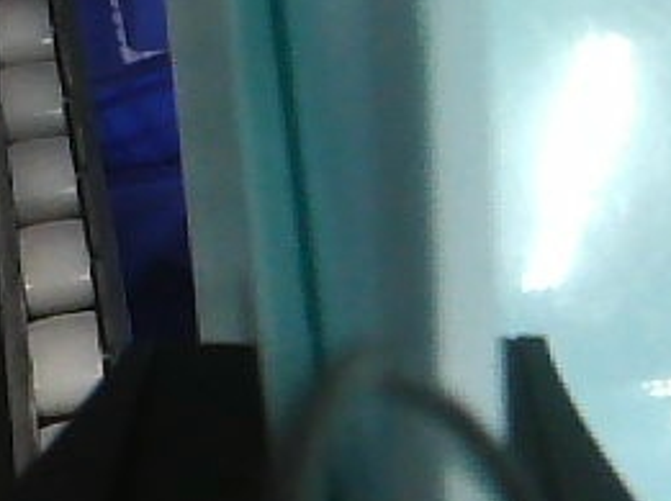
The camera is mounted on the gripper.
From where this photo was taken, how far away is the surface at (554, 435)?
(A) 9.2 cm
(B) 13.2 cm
(A)
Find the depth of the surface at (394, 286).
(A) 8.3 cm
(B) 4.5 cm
(A)
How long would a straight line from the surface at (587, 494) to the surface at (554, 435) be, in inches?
0.2 in
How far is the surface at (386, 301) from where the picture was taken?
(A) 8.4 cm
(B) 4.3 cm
(A)
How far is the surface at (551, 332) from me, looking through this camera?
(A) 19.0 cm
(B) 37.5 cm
(A)
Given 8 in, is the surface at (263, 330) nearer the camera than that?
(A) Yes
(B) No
(A)
